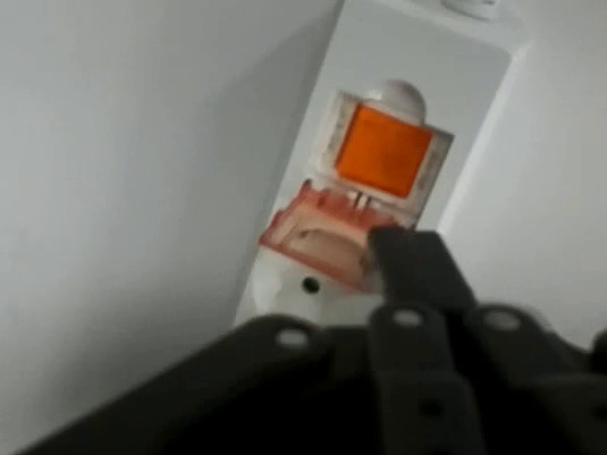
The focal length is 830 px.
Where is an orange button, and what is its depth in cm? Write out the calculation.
Position in the image: (382, 153)
Edge pixels: (345, 138), (419, 166)
Apparent span = sqrt((419 - 345)**2 + (166 - 138)**2) = 79 px
Actual span ~ 2.2 cm
Depth = focal length * actual span / apparent span = 830 * 2.2 / 79 = 23.1 cm
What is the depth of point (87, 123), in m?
0.292
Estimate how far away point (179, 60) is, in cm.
27.2
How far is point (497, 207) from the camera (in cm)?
24.6
